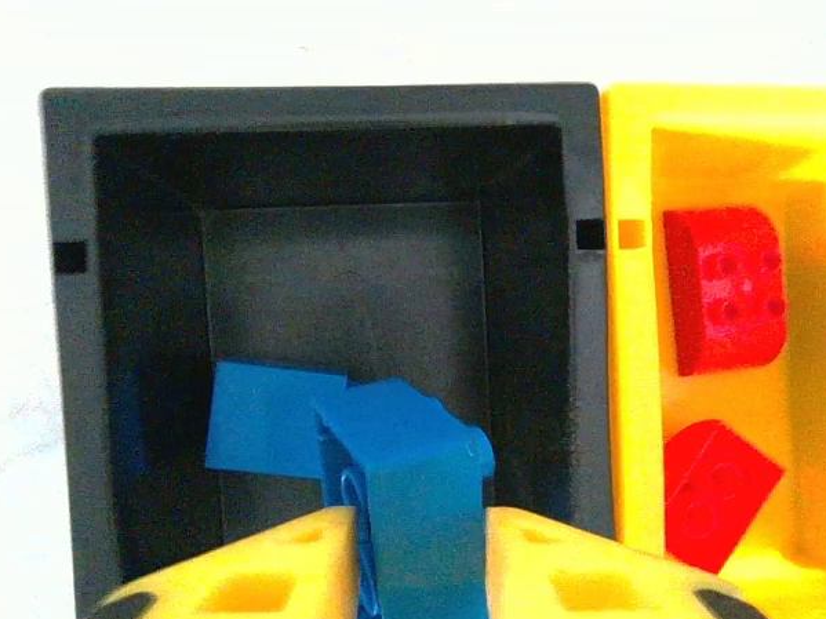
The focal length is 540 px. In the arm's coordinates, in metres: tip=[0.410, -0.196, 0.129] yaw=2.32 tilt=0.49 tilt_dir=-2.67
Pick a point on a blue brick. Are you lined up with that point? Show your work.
Blue brick: pixel (417, 510)
Spot straight below the gripper: (422, 537)
Error right in the picture ≈ -0.002 m
Error up in the picture ≈ 0.007 m
Picture right, in the arm's axes = (cos(yaw), sin(yaw)) = (cos(2.32), sin(2.32)) = (-0.681, 0.732)
Picture up, in the arm's axes = (-sin(yaw), cos(yaw)) = (-0.732, -0.681)
Move = error right × picture right + error up × picture up = -0.002 × (-0.681, 0.732) + 0.007 × (-0.732, -0.681) = (-0.004, -0.006) m
New position = tip + move = (0.410, -0.196) + (-0.004, -0.006) = (0.406, -0.202) m
Distance to move = √((-0.004)² + (-0.006)²) = 0.007 m
Lined up (within 0.02 m)? 0.007 < 0.02, so yes
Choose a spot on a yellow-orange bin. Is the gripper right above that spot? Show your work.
Yellow-orange bin: pixel (626, 166)
Spot straight below the gripper: (422, 537)
Error right in the picture ≈ 0.051 m
Error up in the picture ≈ 0.073 m
Picture right, in the arm's axes = (cos(yaw), sin(yaw)) = (cos(2.32), sin(2.32)) = (-0.681, 0.732)
Picture up, in the arm's axes = (-sin(yaw), cos(yaw)) = (-0.732, -0.681)
Move = error right × picture right + error up × picture up = 0.051 × (-0.681, 0.732) + 0.073 × (-0.732, -0.681) = (-0.088, -0.012) m
New position = tip + move = (0.410, -0.196) + (-0.088, -0.012) = (0.322, -0.208) m
Distance to move = √((-0.088)² + (-0.012)²) = 0.089 m
Lined up (within 0.02 m)? 0.089 ≥ 0.02, so no
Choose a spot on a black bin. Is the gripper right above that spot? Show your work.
Black bin: pixel (68, 345)
Spot straight below the gripper: (422, 537)
Error right in the picture ≈ -0.069 m
Error up in the picture ≈ 0.033 m
Picture right, in the arm's axes = (cos(yaw), sin(yaw)) = (cos(2.32), sin(2.32)) = (-0.681, 0.732)
Picture up, in the arm's axes = (-sin(yaw), cos(yaw)) = (-0.732, -0.681)
Move = error right × picture right + error up × picture up = -0.069 × (-0.681, 0.732) + 0.033 × (-0.732, -0.681) = (0.023, -0.073) m
New position = tip + move = (0.410, -0.196) + (0.023, -0.073) = (0.433, -0.269) m
Distance to move = √(0.023² + (-0.073)²) = 0.077 m
Lined up (within 0.02 m)? 0.077 ≥ 0.02, so no
